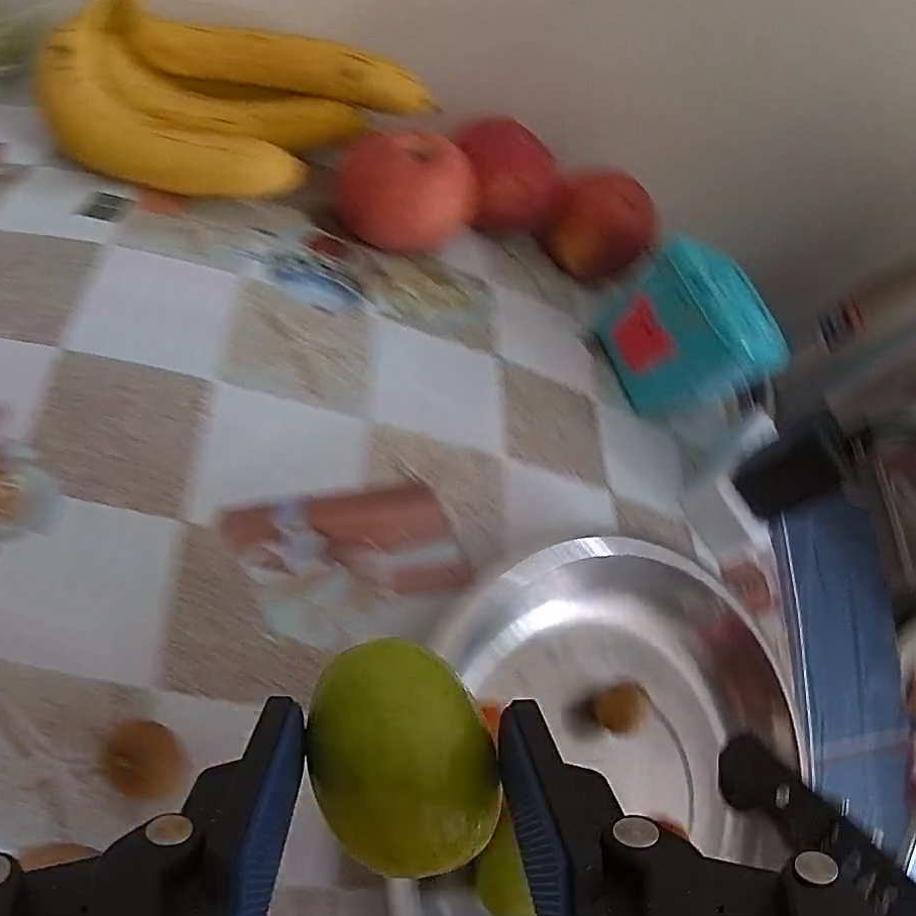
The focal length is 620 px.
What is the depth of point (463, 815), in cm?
10.8
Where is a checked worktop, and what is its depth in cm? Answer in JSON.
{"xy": [102, 325], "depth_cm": 22.4}
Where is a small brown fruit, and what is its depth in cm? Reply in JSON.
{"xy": [144, 756], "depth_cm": 16.2}
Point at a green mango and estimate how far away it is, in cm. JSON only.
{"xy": [405, 759], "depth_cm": 10.7}
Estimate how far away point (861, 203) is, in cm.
35.5
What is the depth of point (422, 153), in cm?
26.5
